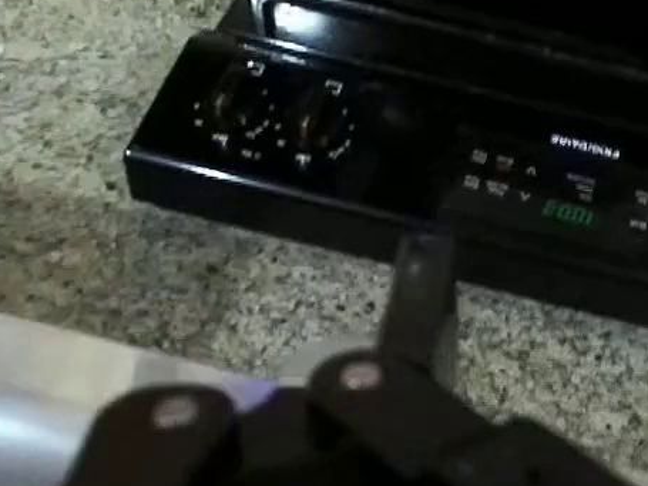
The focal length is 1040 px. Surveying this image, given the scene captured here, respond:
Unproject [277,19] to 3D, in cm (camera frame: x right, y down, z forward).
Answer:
(-4.3, -21.6, 102.7)

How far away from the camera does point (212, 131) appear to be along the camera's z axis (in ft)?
3.050

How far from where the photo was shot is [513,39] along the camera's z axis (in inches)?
39.79

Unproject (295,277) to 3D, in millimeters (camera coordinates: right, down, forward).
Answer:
(-21, 28, 905)

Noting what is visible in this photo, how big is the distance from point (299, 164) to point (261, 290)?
112mm

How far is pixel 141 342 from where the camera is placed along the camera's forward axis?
85.2cm

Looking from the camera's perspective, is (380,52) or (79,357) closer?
(79,357)

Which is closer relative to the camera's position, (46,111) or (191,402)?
(191,402)

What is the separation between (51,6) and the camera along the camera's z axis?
1.157 meters

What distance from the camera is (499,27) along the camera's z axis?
3.324 feet

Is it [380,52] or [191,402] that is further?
[380,52]

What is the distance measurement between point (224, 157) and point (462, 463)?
2.729ft

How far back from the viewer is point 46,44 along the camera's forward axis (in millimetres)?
1108

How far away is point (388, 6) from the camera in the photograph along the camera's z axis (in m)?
1.034

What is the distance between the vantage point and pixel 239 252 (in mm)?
920

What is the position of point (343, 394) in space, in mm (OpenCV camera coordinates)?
(2, 16, 115)

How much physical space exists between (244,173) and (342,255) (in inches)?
4.28

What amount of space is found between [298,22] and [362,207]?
231mm

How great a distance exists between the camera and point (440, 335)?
13.0 centimetres

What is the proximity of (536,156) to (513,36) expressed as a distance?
0.458ft

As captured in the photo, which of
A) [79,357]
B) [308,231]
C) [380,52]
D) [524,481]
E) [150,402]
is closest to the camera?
[524,481]

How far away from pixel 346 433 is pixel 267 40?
3.017ft

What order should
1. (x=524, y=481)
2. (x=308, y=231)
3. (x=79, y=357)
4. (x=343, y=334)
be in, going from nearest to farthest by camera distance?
(x=524, y=481) → (x=79, y=357) → (x=343, y=334) → (x=308, y=231)
